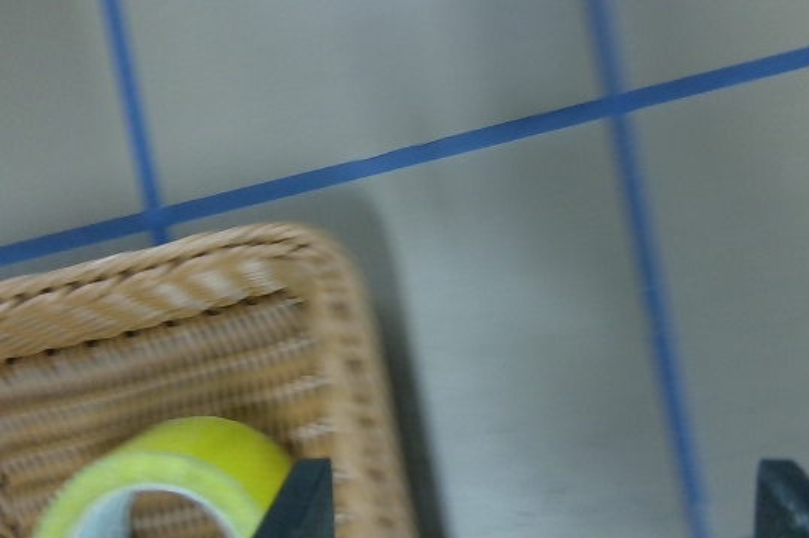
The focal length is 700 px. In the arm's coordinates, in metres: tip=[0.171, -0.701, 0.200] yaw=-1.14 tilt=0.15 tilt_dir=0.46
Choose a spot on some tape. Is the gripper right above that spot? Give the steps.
Tape: at (212, 460)
Where the gripper would land: (514, 350)
Gap right in the picture ~ -0.135 m
Gap up in the picture ~ -0.038 m
Picture right, in the arm's axes = (cos(yaw), sin(yaw)) = (cos(-1.14), sin(-1.14)) = (0.418, -0.909)
Picture up, in the arm's axes = (-sin(yaw), cos(yaw)) = (0.909, 0.418)
Move = gap right * picture right + gap up * picture up = -0.135 * (0.418, -0.909) + (-0.038) * (0.909, 0.418) = (-0.091, 0.107) m
New position = tip + move = (0.171, -0.701) + (-0.091, 0.107) = (0.080, -0.594) m
Length of the move = sqrt((-0.091)**2 + 0.107**2) = 0.140 m
Lined up (within 0.02 m)? 0.140 >= 0.02, so no
